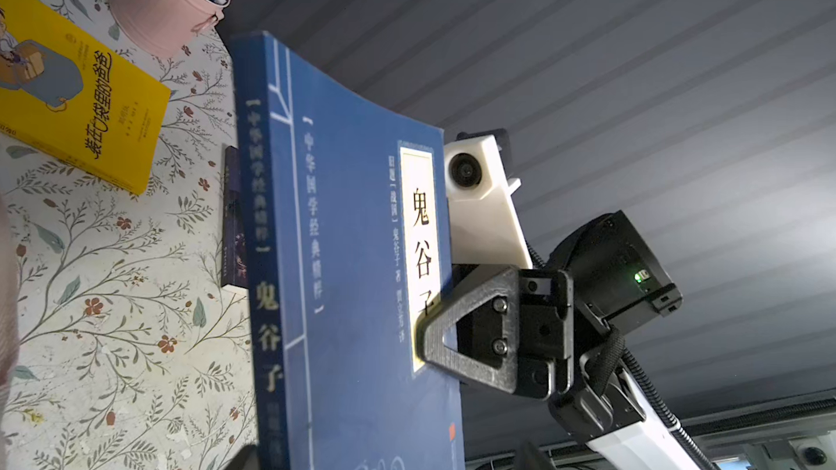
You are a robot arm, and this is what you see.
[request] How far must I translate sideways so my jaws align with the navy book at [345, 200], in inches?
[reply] left 0.5 in
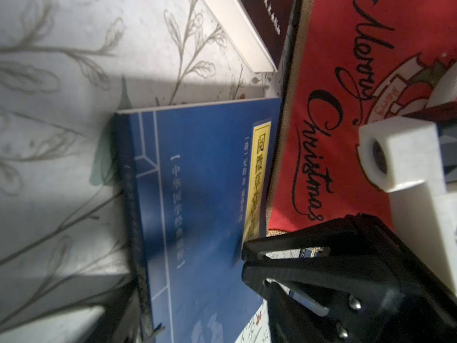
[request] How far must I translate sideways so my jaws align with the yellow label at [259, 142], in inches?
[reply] right 1.6 in
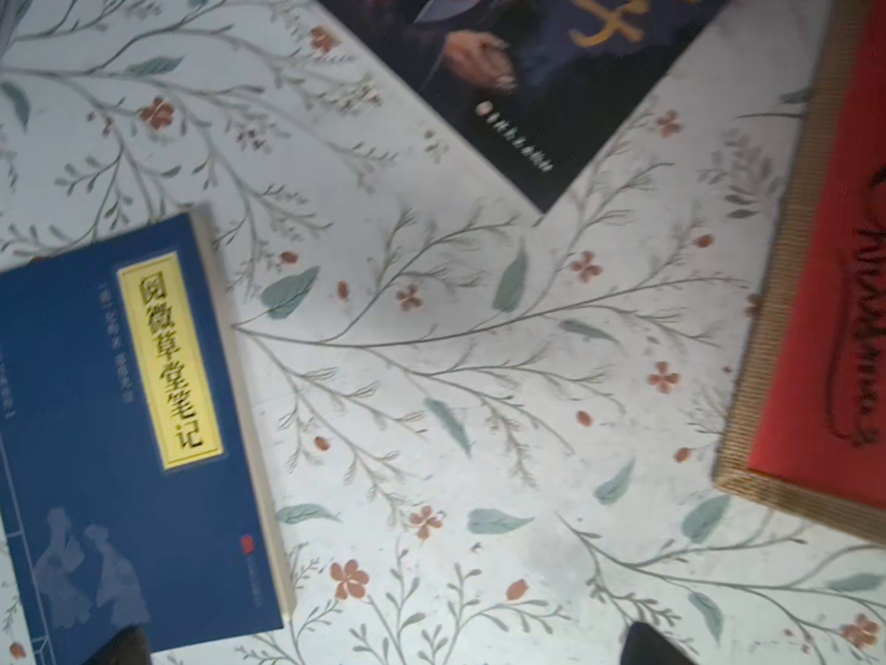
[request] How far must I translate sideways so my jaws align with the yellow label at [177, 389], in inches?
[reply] left 3.8 in
